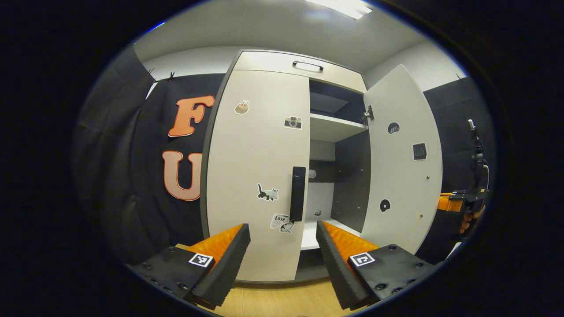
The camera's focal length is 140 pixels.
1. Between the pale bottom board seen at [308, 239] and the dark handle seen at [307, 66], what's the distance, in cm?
69.1 cm
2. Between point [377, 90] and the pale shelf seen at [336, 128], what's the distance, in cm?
22.6 cm
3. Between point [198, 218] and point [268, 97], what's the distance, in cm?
78.4 cm
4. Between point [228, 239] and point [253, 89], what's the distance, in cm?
40.0 cm
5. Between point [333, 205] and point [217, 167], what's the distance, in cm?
57.9 cm
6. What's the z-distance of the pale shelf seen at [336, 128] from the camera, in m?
0.465 m
